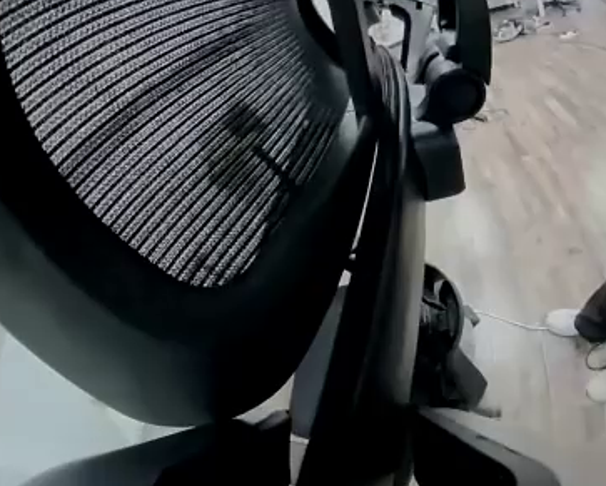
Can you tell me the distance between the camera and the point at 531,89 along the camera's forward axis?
1.661 meters

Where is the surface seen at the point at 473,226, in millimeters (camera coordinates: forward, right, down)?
(1414, 1093, -139)

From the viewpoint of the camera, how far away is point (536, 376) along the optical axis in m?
0.750

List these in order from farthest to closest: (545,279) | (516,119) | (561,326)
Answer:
(516,119) > (545,279) > (561,326)

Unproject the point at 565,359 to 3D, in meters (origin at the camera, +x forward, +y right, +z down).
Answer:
(0.696, 1.195, 0.510)

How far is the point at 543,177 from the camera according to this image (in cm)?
124.0

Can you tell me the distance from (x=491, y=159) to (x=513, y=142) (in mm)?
257

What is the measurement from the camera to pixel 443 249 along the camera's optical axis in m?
1.470

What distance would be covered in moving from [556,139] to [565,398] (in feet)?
6.038

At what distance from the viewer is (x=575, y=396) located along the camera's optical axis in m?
0.581

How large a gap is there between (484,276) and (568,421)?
884 mm

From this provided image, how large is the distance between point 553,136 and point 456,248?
1291 millimetres

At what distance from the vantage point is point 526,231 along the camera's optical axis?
1.162 m

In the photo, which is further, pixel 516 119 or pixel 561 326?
pixel 516 119

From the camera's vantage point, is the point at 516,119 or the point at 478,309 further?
the point at 516,119

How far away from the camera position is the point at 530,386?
0.749m

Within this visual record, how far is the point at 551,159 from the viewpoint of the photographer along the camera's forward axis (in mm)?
1255

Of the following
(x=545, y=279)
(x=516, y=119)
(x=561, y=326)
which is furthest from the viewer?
(x=516, y=119)

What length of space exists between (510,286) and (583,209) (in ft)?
2.408

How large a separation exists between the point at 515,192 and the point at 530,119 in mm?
882

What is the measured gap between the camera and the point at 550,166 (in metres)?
1.245

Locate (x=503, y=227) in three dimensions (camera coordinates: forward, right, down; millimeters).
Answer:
(1272, 1227, -133)
